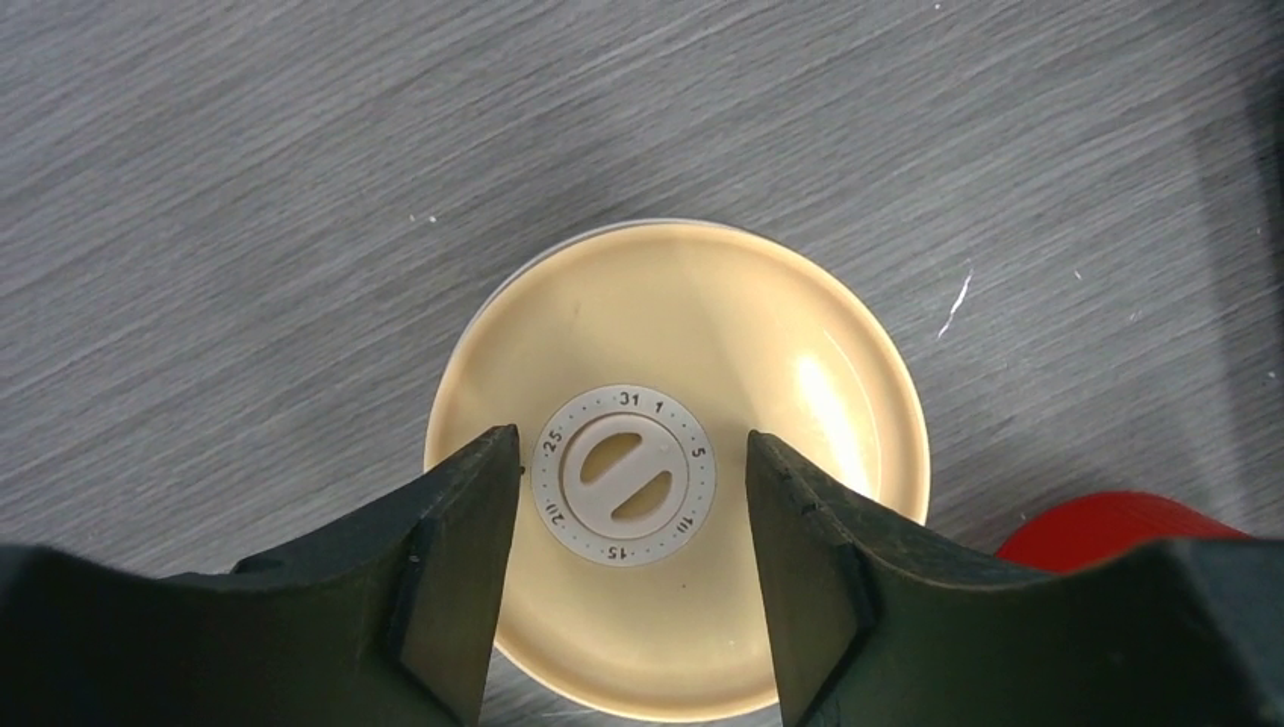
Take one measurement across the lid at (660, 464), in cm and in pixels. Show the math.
True size ≈ 11.0 cm
Opposite edges: (505, 653), (821, 270)
Size in pixels = √((821 - 505)² + (653 - 270)²) = 497 px
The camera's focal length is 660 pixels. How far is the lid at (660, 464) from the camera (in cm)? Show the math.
Distance = focal length × true size / size in pixels = 660 × 11.0 / 497 = 14.6 cm
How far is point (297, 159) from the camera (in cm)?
20.9
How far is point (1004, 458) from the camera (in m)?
0.227
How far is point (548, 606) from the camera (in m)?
0.151
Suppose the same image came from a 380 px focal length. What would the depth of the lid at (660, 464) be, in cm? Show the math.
Distance = focal length × true size / size in pixels = 380 × 11.0 / 497 = 8.4 cm
